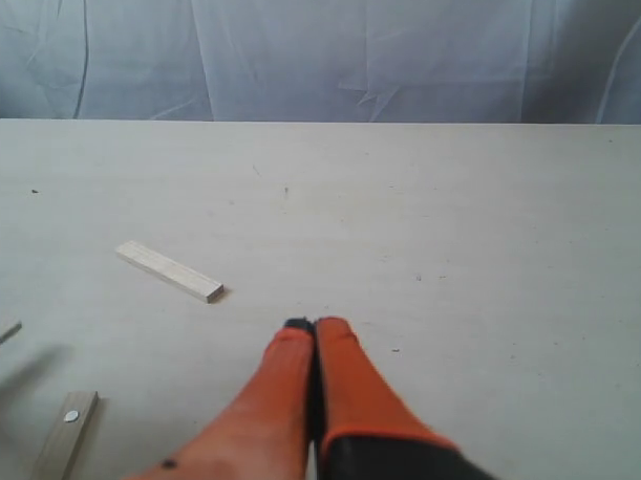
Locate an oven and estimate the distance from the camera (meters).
This photo doesn't show any oven.
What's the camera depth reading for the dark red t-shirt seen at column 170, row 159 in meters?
I don't see the dark red t-shirt anywhere in the frame.
